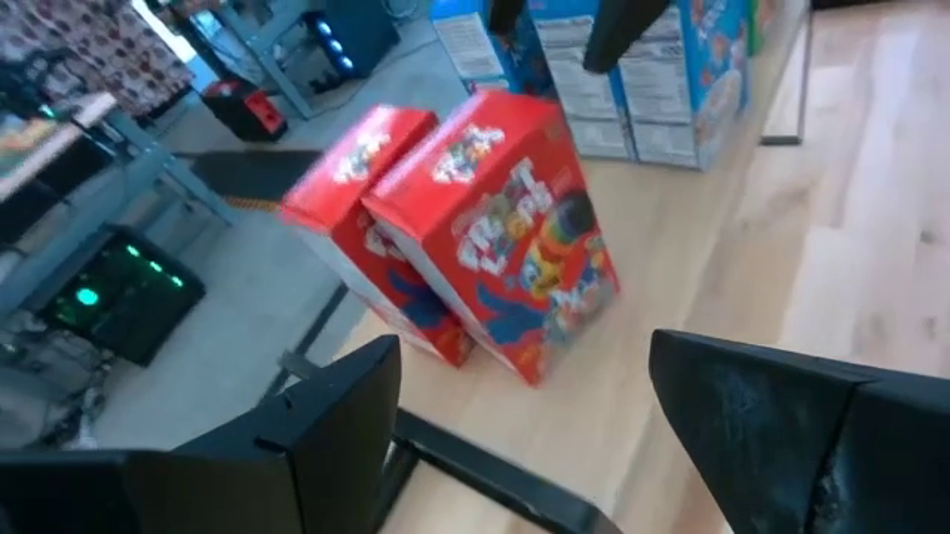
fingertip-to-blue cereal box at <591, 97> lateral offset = Right: 5.6 cm
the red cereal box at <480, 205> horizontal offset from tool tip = Left: 1.0 cm
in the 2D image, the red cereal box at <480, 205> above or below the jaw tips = Above
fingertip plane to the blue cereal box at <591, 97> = 20.7 cm
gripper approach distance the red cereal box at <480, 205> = 7.2 cm
